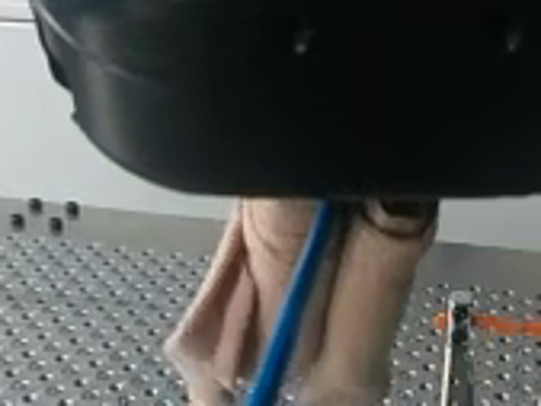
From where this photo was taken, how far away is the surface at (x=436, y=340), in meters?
0.564 meters
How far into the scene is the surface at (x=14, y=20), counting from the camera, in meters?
1.180 meters
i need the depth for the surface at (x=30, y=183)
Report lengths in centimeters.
124.5 centimeters
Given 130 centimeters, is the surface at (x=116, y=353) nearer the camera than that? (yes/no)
yes
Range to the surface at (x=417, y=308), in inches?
23.6 inches
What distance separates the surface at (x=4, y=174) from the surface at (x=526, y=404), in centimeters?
89.6 centimeters
